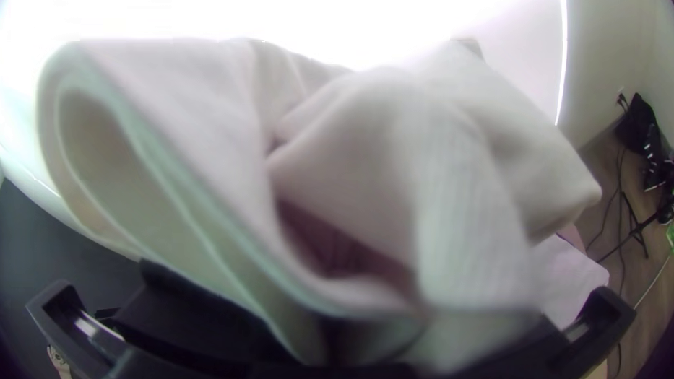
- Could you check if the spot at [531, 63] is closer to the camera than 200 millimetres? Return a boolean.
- false
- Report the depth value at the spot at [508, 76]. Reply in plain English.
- In camera coordinates, the spot at [508, 76] has a depth of 43 centimetres.
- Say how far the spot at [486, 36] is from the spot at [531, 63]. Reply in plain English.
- A straight line from the spot at [486, 36] to the spot at [531, 63] would be 17 centimetres long.
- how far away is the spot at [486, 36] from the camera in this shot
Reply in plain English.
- In this image, the depth of the spot at [486, 36] is roughly 36 centimetres.
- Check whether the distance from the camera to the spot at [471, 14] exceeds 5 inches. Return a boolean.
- true
